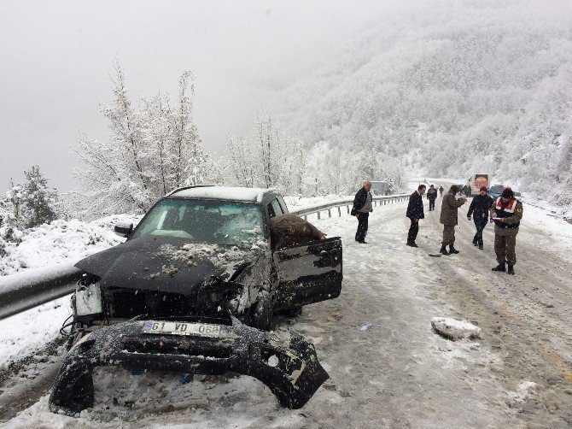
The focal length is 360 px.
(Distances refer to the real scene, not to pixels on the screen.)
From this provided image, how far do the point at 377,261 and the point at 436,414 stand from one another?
6.02m

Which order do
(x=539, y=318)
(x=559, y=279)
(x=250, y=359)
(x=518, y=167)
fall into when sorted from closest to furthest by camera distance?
(x=250, y=359)
(x=539, y=318)
(x=559, y=279)
(x=518, y=167)

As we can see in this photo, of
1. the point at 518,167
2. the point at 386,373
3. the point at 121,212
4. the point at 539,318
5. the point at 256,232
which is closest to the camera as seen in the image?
the point at 386,373

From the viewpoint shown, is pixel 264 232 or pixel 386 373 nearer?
pixel 386 373

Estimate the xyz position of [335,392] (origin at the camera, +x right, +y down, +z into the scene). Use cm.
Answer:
(43, 153, 310)

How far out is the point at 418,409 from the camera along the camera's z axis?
9.50 feet

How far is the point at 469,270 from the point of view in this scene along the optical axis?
812cm

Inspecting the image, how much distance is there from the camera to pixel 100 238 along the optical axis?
28.7 feet

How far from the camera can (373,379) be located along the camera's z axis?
3344 millimetres

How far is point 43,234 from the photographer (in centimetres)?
820

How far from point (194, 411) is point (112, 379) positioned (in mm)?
862

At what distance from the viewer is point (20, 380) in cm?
323

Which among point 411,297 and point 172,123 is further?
point 172,123

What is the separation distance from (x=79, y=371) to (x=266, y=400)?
1.40 meters

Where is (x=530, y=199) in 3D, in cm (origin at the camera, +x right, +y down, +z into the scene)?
(2684, -164, 3959)

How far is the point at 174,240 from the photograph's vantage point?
3881 millimetres

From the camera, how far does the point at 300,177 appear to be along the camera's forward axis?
4562 centimetres

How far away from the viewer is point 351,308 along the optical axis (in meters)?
5.37

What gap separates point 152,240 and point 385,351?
281 cm

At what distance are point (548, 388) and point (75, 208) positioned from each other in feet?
67.1

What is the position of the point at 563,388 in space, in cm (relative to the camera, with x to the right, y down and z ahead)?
(257, 161, 334)

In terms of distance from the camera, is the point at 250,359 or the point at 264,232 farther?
the point at 264,232

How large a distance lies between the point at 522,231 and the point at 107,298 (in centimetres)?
1774
